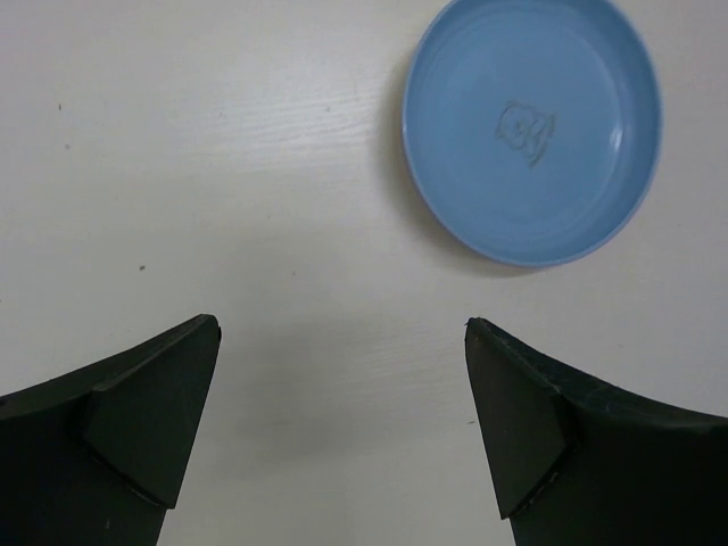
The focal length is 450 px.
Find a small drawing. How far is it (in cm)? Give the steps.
Pixel: (523, 127)
Edge pixels: (498, 121), (547, 143)
Size in pixels = sqrt((547 - 498)^2 + (143 - 121)^2) = 54 px
Real size ≈ 4.2 cm
Depth = focal length * real size / size in pixels = 450 * 4.2 / 54 = 35.0 cm
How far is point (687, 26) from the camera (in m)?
0.355
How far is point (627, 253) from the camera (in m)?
0.373
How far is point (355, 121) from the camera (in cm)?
32.9
